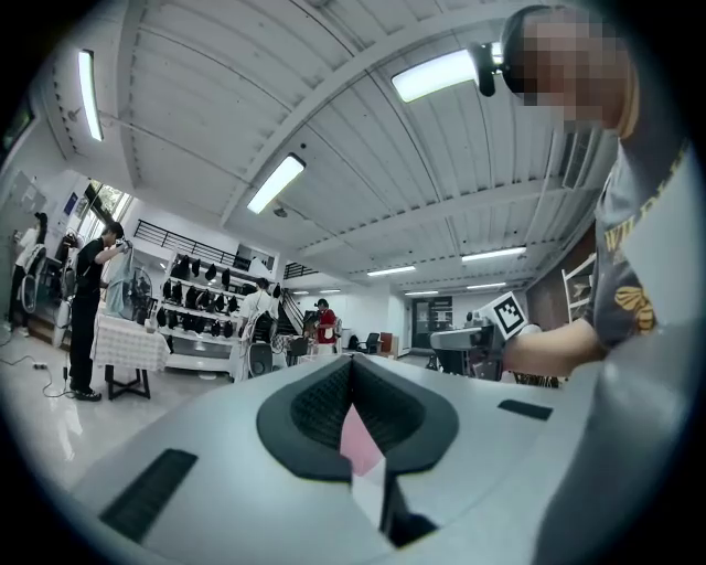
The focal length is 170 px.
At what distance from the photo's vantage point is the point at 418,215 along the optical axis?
2.271 m

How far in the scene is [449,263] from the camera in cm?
376.5

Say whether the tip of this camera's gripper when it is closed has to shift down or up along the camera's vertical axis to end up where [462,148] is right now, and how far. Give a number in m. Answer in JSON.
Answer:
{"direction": "up", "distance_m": 1.401}

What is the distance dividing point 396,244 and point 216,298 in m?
3.498

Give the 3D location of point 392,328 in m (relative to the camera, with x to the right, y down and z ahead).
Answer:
(1.254, 1.561, 5.037)

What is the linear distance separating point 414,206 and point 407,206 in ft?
0.324

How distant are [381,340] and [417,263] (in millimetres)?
2747

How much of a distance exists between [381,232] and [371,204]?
506 mm

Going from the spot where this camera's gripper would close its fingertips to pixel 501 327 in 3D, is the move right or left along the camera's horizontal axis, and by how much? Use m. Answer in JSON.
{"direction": "right", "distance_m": 0.231}

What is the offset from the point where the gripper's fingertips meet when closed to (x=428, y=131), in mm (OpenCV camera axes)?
(718, -1456, 1084)

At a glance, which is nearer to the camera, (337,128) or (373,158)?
(337,128)

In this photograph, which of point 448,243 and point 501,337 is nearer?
point 501,337

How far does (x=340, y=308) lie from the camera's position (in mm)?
6091

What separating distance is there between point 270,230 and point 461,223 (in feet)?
11.960

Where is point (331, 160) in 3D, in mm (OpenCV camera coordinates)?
(-235, -1341, 1645)

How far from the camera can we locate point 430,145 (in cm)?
132.7

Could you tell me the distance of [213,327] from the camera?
2.099 m

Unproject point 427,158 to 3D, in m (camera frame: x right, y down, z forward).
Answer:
(0.814, -1.307, 1.482)

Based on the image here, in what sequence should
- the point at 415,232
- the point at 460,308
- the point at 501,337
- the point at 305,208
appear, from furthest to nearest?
the point at 460,308, the point at 415,232, the point at 305,208, the point at 501,337

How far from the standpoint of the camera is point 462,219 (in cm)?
234.8

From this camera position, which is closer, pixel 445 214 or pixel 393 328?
pixel 445 214

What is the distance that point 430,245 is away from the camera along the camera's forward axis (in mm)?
3316

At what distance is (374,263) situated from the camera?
451.5cm

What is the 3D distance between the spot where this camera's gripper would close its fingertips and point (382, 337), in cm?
552.8

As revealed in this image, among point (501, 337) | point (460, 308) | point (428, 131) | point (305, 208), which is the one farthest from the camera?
point (460, 308)

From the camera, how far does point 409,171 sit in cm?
169.3

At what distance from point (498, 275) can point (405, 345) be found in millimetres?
3844
